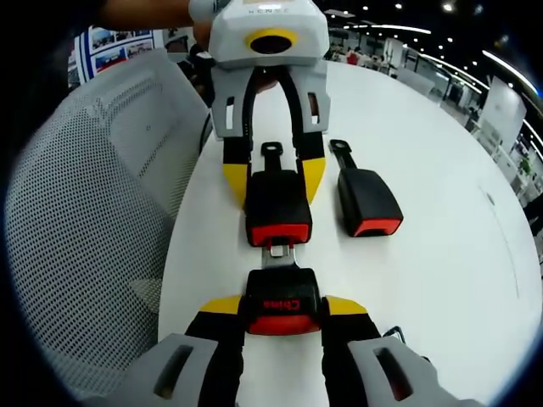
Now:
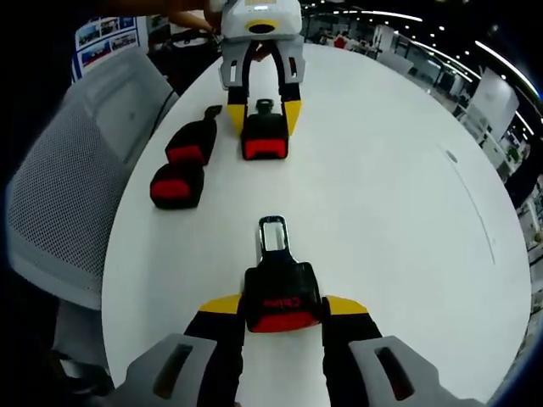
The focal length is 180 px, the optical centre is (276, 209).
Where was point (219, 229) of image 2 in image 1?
hidden
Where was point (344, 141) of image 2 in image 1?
[424, 202]
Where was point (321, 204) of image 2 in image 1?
[421, 287]
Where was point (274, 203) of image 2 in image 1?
[385, 293]
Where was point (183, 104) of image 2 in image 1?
hidden
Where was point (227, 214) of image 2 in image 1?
hidden
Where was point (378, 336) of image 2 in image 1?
on the gripper
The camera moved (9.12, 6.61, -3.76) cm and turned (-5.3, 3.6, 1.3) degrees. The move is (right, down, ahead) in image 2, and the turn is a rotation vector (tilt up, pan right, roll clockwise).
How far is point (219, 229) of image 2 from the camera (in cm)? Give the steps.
In image 1: hidden, so can't triangulate
Depth by eye ≈ 15.8 cm
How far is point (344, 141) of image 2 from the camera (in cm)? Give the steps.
In image 1: (424, 202)
Lens distortion: too large to triangulate
Depth by eye ≈ 23.1 cm
